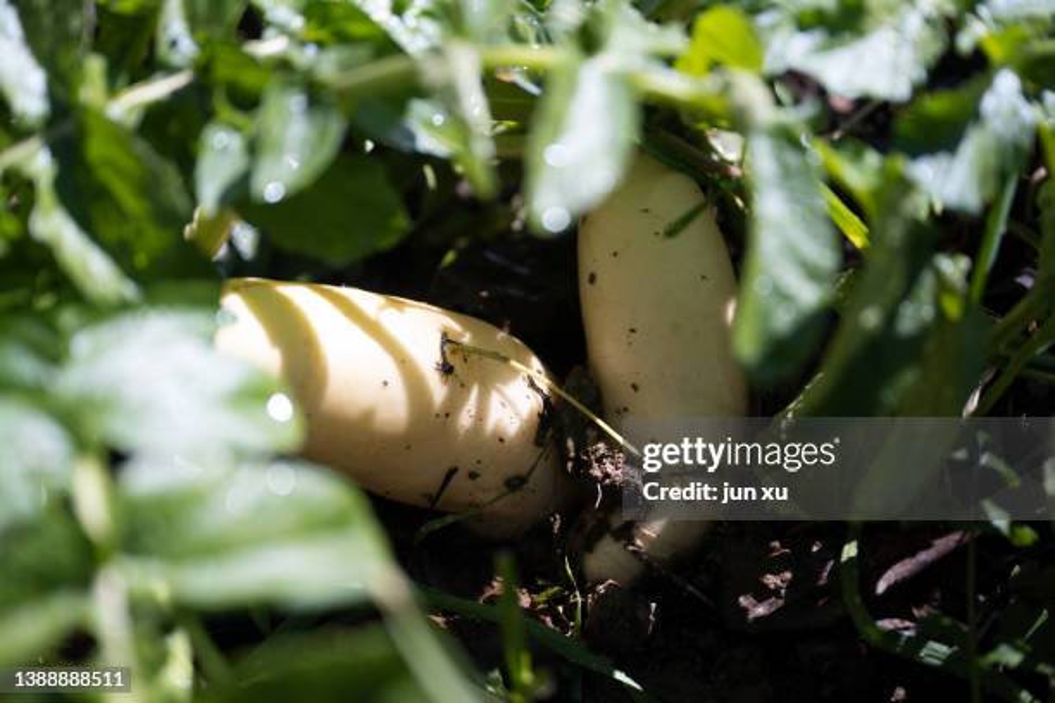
Tell me how far it is between the broad green leaf at 250,535 and the white radish at 655,331. A rough figure will do. Write numbers in words.
=> thirty-two centimetres
Estimate the true distance between the point at 168,114 and the point at 64,583. A rough figure will do. Write numbers in words.
=> nineteen centimetres
How far away does the white radish at 655,331 sit from the point where this was shot? A rough figure will do. Write numbers in words.
=> seventy-seven centimetres
please estimate depth for the broad green leaf at 250,535
A rough figure will do. Write numbers in words.
=> forty-nine centimetres
Please tell me the depth of the point at 64,583 as seen from the camera. A rough figure will do. Write numbers in words.
=> forty-nine centimetres
How far back from the lens is the point at 100,400? A rough figure will do. Write numbers in words.
=> fifty-one centimetres
dist the point at 43,40 to the point at 100,400? A rough figure will do. Write numbers in words.
=> fifteen centimetres
